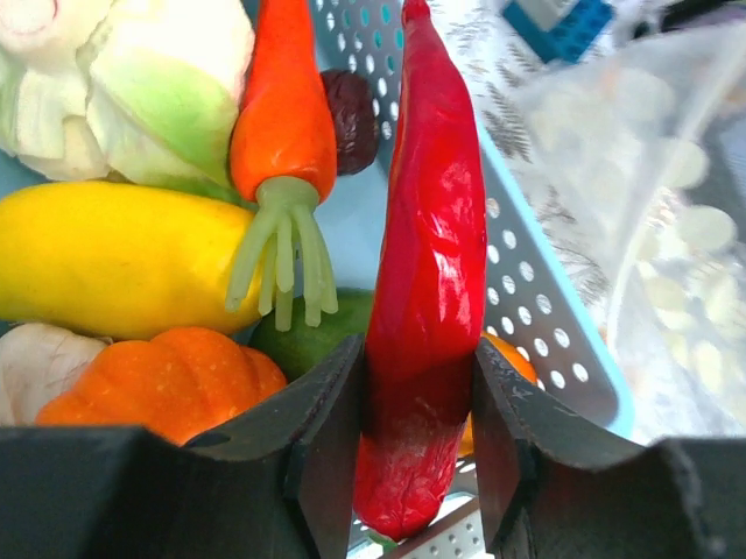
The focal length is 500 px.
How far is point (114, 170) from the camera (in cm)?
21.2
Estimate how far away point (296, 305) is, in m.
0.236
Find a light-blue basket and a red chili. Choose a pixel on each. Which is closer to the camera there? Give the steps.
Light-blue basket: at (556, 315), depth: about 20.9 cm
Red chili: at (426, 268), depth: about 11.6 cm
Depths: 11.6 < 20.9
Closer: red chili
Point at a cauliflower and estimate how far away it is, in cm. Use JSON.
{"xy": [125, 82], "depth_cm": 19.6}
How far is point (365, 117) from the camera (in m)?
0.263
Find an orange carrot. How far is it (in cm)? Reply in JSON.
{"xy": [282, 117], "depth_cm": 21.8}
